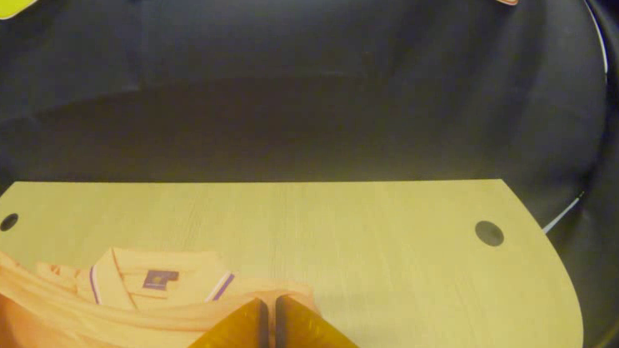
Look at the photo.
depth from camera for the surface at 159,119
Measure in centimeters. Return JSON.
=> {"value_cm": 33.2}
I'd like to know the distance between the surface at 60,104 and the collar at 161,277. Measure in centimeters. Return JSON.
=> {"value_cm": 37.2}
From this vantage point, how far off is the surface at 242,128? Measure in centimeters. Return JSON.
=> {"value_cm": 35.5}
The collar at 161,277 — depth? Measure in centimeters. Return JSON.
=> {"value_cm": 23.2}
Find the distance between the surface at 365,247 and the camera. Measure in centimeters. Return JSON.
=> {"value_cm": 30.5}
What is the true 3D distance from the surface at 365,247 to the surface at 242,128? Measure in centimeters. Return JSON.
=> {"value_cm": 24.0}
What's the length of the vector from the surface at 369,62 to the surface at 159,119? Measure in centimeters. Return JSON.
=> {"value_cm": 30.3}
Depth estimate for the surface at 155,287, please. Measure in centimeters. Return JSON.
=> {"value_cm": 22.1}
